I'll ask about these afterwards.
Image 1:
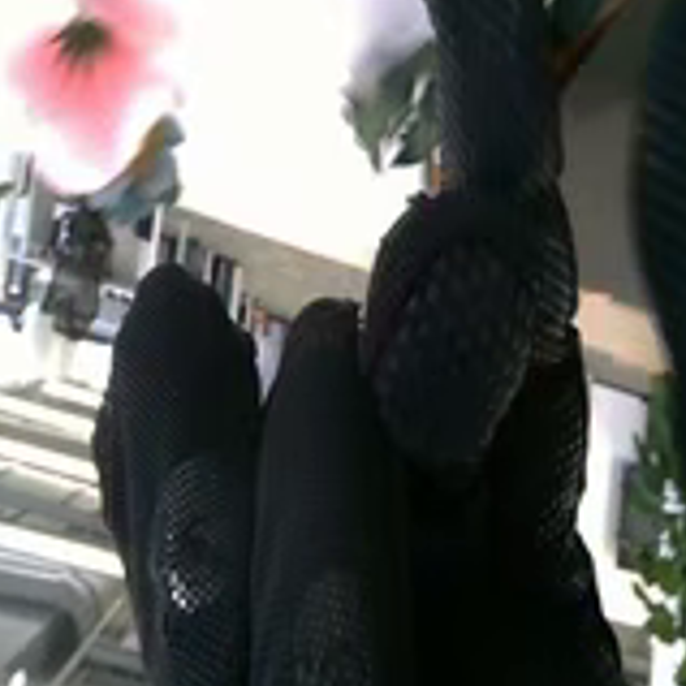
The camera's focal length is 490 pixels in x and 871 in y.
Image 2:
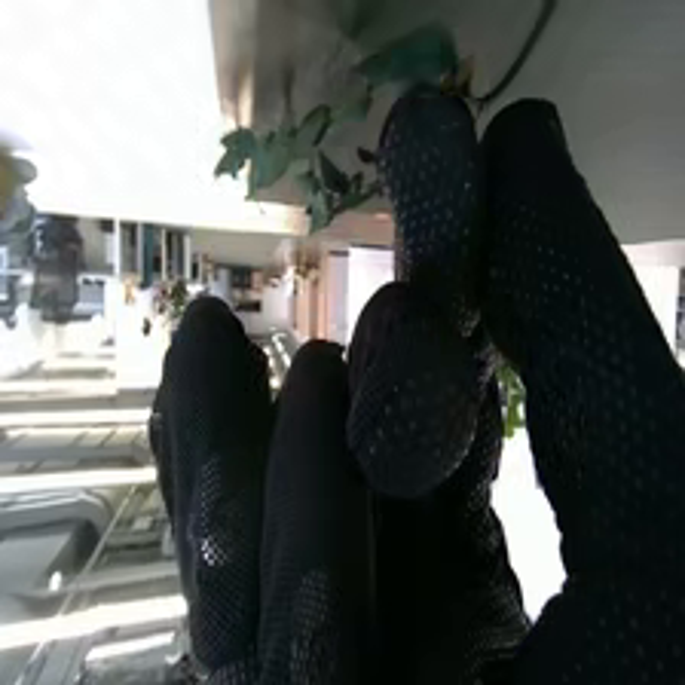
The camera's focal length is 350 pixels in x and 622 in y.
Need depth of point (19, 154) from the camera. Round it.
Around 7 inches.
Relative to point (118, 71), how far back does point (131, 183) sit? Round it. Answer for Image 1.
Around 2 inches.
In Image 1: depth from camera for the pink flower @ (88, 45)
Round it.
Around 6 inches.
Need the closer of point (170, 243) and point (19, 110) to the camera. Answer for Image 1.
Point (19, 110).
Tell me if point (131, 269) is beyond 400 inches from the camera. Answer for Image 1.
Nope.
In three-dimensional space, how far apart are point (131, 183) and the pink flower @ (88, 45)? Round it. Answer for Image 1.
Around 2 inches.
